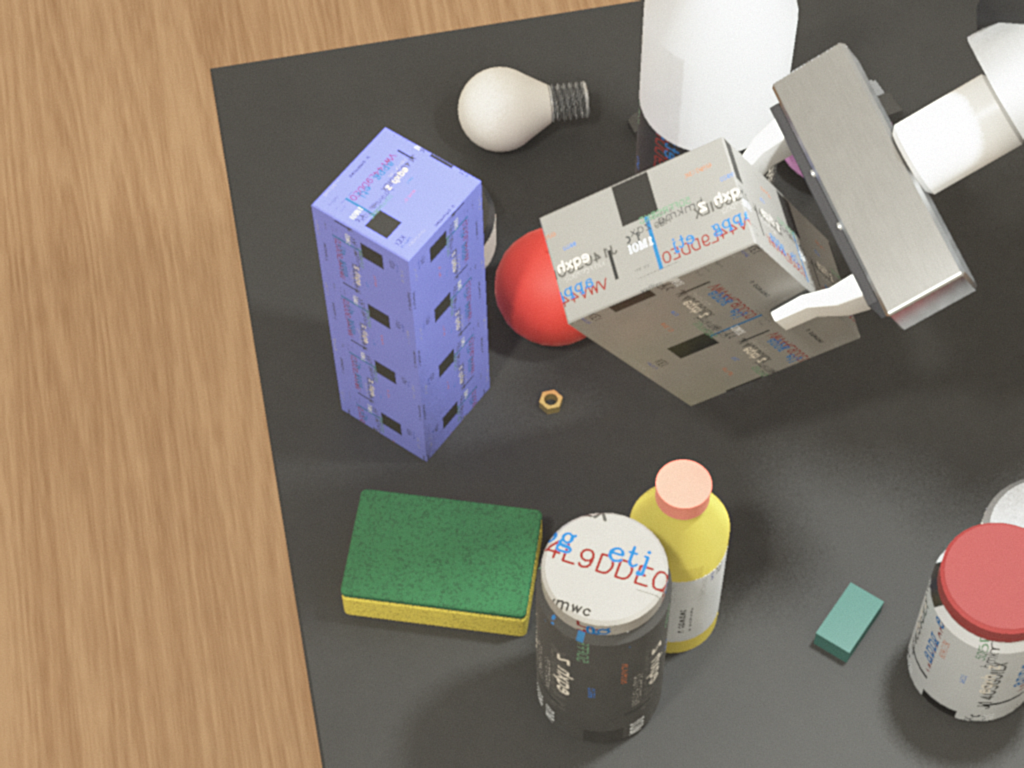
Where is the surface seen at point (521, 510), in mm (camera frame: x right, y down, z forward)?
(6, 76, 1312)

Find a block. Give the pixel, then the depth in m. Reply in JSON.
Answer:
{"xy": [848, 622], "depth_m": 1.286}

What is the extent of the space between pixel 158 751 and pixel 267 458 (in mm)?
331

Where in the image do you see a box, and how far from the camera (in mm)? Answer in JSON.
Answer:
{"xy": [405, 291], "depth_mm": 1212}

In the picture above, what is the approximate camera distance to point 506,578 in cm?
128.8

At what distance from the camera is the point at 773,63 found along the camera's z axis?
1.244 m

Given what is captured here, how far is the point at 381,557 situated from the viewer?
4.254 feet

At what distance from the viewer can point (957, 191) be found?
1473 millimetres

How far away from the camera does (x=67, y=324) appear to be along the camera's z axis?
2327 millimetres

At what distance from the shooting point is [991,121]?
1.097 m

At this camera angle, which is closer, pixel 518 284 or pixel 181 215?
pixel 518 284

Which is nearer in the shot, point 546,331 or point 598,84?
point 546,331

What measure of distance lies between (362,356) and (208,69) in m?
1.281

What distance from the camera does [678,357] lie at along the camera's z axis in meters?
1.172

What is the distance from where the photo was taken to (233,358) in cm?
230.1

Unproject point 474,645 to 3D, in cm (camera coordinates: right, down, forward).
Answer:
(-2.2, 15.5, 129.7)

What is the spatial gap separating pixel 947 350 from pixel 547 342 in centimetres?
25.8

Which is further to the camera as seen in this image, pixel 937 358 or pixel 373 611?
pixel 937 358

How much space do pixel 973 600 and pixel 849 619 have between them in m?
0.121
